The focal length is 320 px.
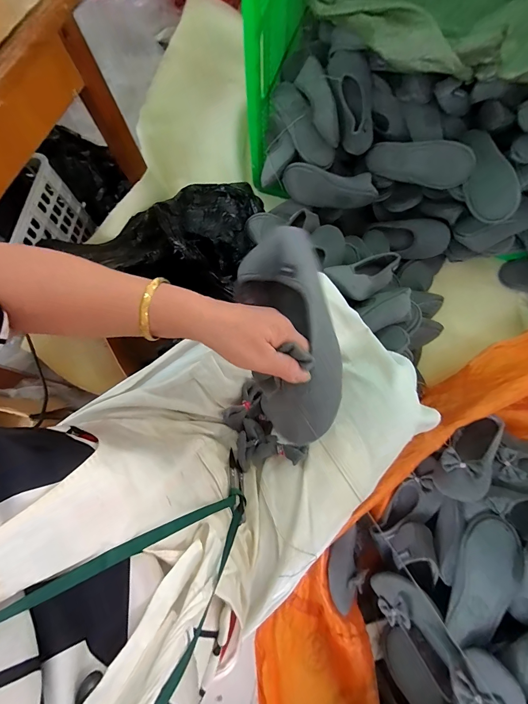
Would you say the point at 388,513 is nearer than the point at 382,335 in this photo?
No

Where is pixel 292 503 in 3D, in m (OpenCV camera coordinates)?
(0.036, 0.192, 0.408)

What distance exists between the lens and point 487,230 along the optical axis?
0.824 meters

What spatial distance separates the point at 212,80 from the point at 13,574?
4.492 ft

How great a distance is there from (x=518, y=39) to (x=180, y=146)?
88.6 centimetres

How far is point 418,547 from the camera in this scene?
653mm

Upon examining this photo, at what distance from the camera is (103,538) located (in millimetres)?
207

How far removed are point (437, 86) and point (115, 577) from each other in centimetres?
104.3

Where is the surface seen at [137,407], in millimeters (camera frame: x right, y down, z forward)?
(-170, 75, 434)

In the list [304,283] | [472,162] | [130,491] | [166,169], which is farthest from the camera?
[166,169]

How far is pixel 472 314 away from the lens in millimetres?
994

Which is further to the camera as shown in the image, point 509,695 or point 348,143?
point 348,143

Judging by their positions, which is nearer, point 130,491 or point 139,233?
point 130,491

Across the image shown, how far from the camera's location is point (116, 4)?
1037mm

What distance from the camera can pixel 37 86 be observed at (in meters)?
0.469

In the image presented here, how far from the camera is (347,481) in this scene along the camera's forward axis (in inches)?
16.76

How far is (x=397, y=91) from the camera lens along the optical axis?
0.784m

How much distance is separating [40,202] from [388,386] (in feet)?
2.832

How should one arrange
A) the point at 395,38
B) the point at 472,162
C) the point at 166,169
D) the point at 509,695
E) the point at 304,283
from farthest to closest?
the point at 166,169 > the point at 472,162 > the point at 395,38 > the point at 509,695 > the point at 304,283

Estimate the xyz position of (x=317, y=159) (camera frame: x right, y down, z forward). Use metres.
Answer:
(0.134, -0.485, 0.813)

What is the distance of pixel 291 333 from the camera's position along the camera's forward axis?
312 millimetres

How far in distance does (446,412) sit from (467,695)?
0.482m

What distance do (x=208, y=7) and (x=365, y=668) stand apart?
1.822m
